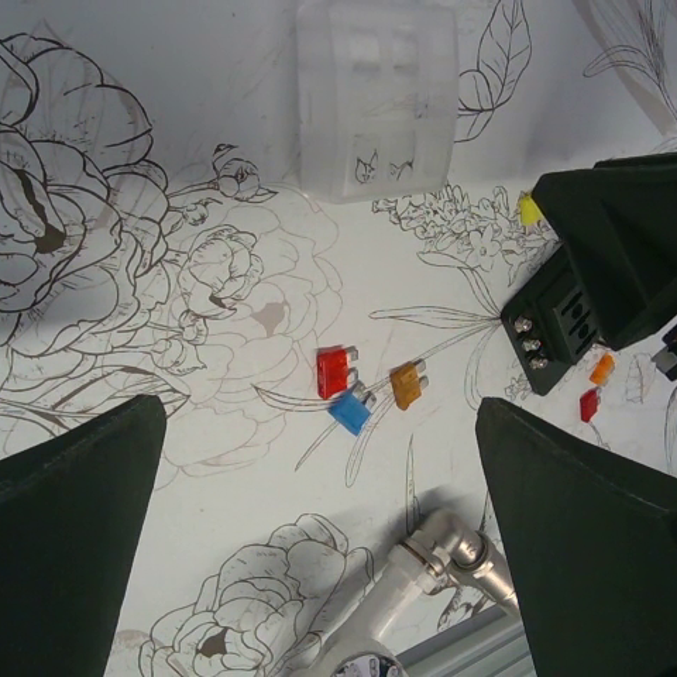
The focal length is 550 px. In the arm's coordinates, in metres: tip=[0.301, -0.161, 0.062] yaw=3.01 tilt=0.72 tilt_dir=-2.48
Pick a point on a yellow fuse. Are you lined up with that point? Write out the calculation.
Yellow fuse: pixel (409, 384)
Where the gripper would land if lowered straight down: (220, 338)
Gap right in the image ≈ 0.086 m
Gap up in the image ≈ -0.040 m
Image right, in the arm's axes = (cos(yaw), sin(yaw)) = (cos(3.01), sin(3.01)) = (-0.991, 0.131)
Image up, in the arm's axes = (-sin(yaw), cos(yaw)) = (-0.131, -0.991)
Move = gap right · image right + gap up · image up = 0.086 · (-0.991, 0.131) + (-0.040) · (-0.131, -0.991) = (-0.080, 0.051) m
Goal = tip + move = (0.301, -0.161) + (-0.080, 0.051) = (0.221, -0.110) m
Length of the move = √((-0.080)² + 0.051²) = 0.095 m
Lined up (within 0.02 m)? 0.095 ≥ 0.02, so no
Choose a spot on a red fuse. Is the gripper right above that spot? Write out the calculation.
Red fuse: pixel (337, 377)
Where the gripper would land if lowered straight down: (220, 338)
Gap right in the image ≈ 0.047 m
Gap up in the image ≈ -0.027 m
Image right, in the arm's axes = (cos(yaw), sin(yaw)) = (cos(3.01), sin(3.01)) = (-0.991, 0.131)
Image up, in the arm's axes = (-sin(yaw), cos(yaw)) = (-0.131, -0.991)
Move = gap right · image right + gap up · image up = 0.047 · (-0.991, 0.131) + (-0.027) · (-0.131, -0.991) = (-0.043, 0.033) m
Goal = tip + move = (0.301, -0.161) + (-0.043, 0.033) = (0.258, -0.128) m
Length of the move = √((-0.043)² + 0.033²) = 0.054 m
Lined up (within 0.02 m)? 0.054 ≥ 0.02, so no
